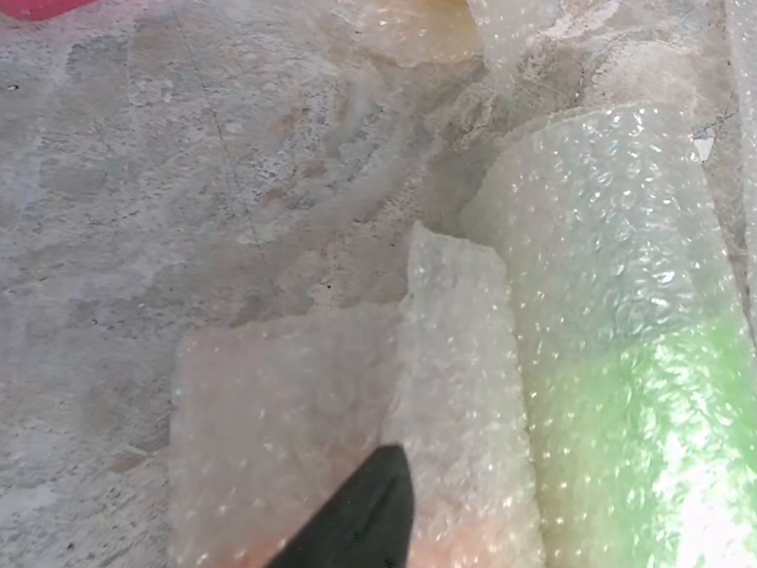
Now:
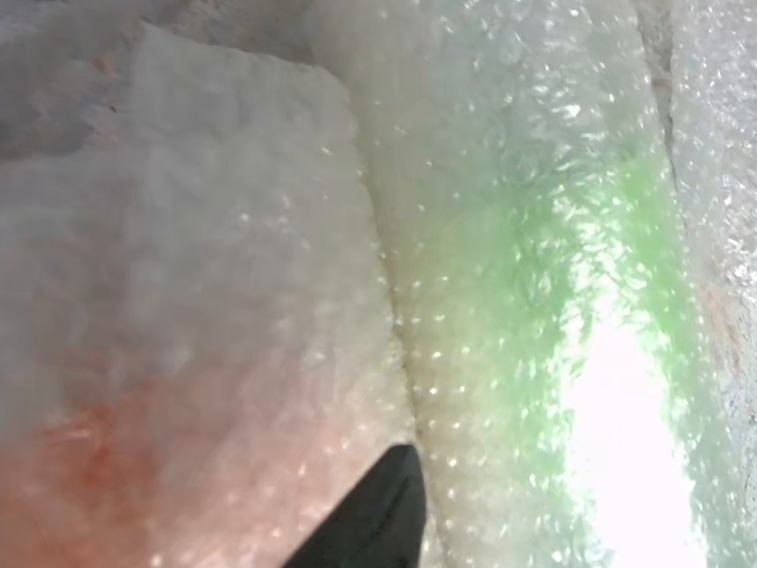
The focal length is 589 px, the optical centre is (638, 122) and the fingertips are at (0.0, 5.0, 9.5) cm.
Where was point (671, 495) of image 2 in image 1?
out of view
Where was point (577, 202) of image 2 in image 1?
[674, 349]
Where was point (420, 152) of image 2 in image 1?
[554, 311]
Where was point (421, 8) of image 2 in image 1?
[559, 203]
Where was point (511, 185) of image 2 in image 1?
[623, 335]
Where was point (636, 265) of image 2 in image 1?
[724, 405]
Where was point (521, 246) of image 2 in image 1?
[632, 386]
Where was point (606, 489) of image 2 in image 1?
out of view
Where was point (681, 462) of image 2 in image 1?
out of view
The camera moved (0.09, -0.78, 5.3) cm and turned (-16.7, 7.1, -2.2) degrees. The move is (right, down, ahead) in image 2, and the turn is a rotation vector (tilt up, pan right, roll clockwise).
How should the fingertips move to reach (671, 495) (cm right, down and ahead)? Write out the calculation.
Match in image 1: out of view, so can't triangulate
Depth by eye ≈ 17.2 cm
Right of the camera ≈ 1.0 cm
Down from the camera ≈ 10.2 cm
From the fingertips = (right, down, depth) - fingertips = (1.0, 10.2, 17.2) - (0.0, 5.0, 9.5) = (1.0, 5.2, 7.7) cm
Is that point where the fingertips would close? no
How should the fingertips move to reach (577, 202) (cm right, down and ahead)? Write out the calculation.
Match in image 1: (674, 349)
Lens distortion: small, but non-square pixels can throw off triangulation
Depth by eye ≈ 16.5 cm
Right of the camera = (x - centre x) * depth / focal length = (577 - 638) * 16.5 / 589 = -1.7 cm
Down from the camera = (y - centre y) * depth / focal length = (202 - 122) * 16.5 / 589 = 2.2 cm
From the fingertips = (right, down, depth) - fingertips = (-1.7, 2.2, 16.5) - (0.0, 5.0, 9.5) = (-1.7, -2.8, 7.0) cm
Is that point where the fingertips would close? no
